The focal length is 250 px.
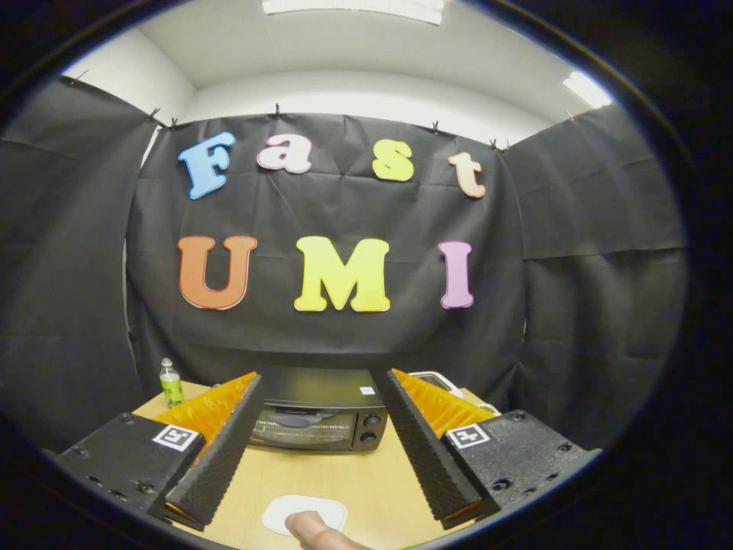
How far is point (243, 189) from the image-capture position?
0.864m

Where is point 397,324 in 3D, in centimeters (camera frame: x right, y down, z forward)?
(11.7, 20.4, 89.6)

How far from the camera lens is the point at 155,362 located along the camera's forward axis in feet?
2.162

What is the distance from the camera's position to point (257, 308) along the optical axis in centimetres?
80.0

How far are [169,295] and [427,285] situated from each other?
3.251 feet

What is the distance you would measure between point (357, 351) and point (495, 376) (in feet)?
2.372

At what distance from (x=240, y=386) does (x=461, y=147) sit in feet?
5.014

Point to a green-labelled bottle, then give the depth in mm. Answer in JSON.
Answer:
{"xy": [170, 383], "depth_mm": 448}

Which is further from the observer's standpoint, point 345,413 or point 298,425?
point 345,413

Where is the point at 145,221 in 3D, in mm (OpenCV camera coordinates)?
(-866, -266, 689)

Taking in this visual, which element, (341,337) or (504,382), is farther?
(504,382)

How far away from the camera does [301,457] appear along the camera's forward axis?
41.9 cm

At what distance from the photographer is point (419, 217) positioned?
1.032m

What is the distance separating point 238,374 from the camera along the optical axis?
738 mm

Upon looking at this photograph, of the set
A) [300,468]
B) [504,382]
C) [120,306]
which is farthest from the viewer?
[504,382]

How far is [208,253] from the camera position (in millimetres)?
788

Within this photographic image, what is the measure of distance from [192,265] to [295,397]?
0.678 m

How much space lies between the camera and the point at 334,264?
90.7 centimetres

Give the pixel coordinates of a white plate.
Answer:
(287, 510)

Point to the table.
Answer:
[363,481]
